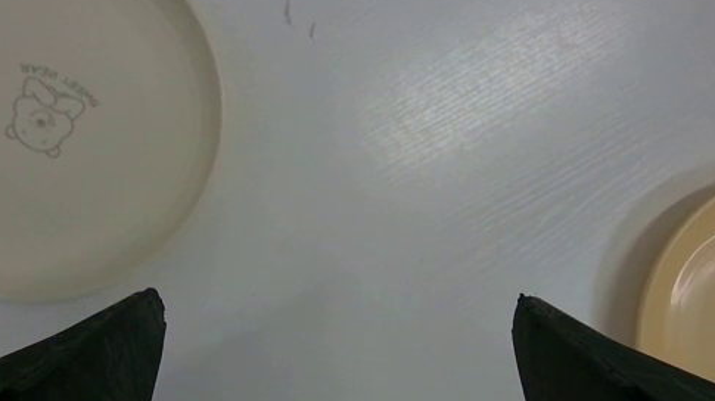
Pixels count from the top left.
distance camera the cream plate @ (x=58, y=86)
approximately 31 cm

How much do the fingers need to go left or right to get in line with the cream plate @ (x=58, y=86)?
left: 16 cm

